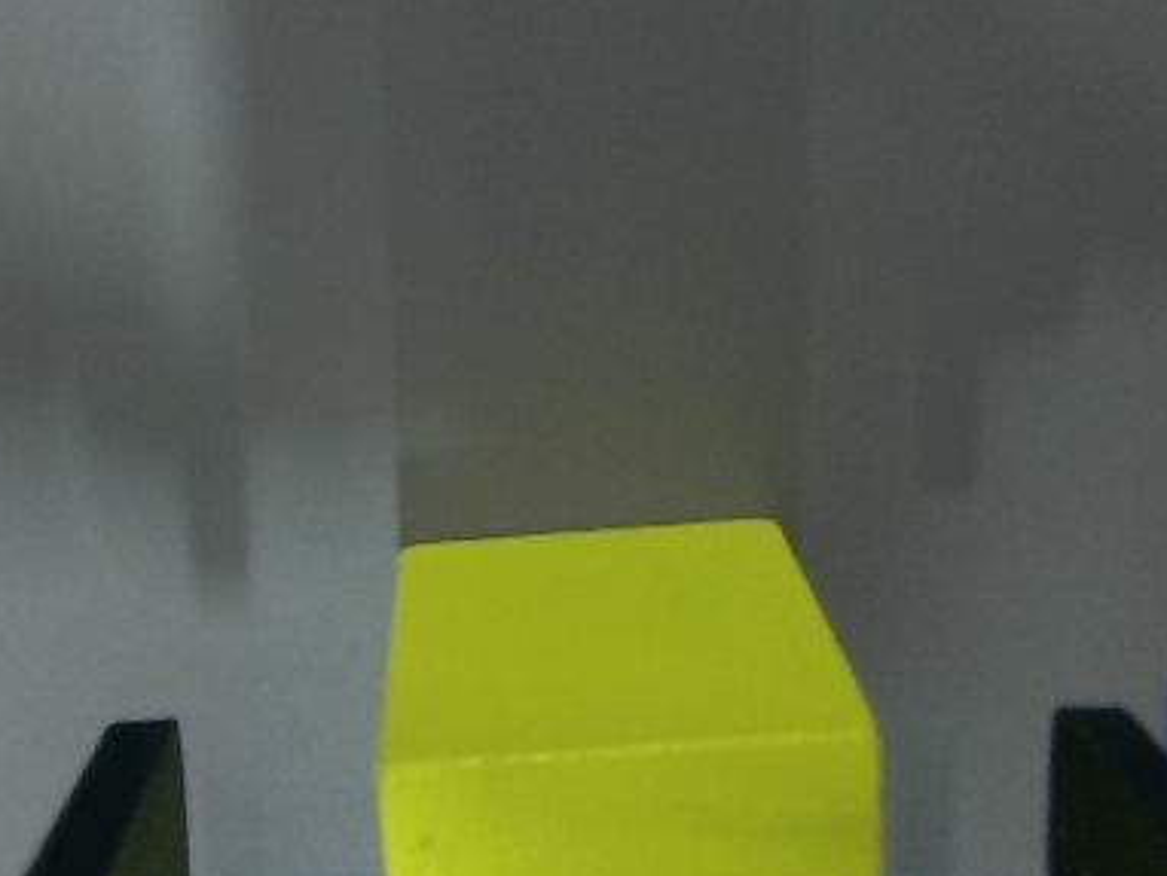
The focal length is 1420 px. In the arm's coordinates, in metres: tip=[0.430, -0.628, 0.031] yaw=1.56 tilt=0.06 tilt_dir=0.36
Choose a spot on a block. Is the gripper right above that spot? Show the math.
Block: at (627, 734)
Going straight down, the gripper lands at: (607, 745)
Error right in the picture ≈ 0.001 m
Error up in the picture ≈ 0.010 m
Picture right, in the arm's axes = (cos(yaw), sin(yaw)) = (cos(1.56), sin(1.56)) = (0.011, 1.000)
Picture up, in the arm's axes = (-sin(yaw), cos(yaw)) = (-1.000, 0.011)
Move = error right × picture right + error up × picture up = 0.001 × (0.011, 1.000) + 0.010 × (-1.000, 0.011) = (-0.010, 0.001) m
Target = tip + move = (0.430, -0.628) + (-0.010, 0.001) = (0.420, -0.627) m
Length of the move = √((-0.010)² + 0.001²) = 0.010 m
Lined up (within 0.02 m)? 0.010 < 0.02, so yes
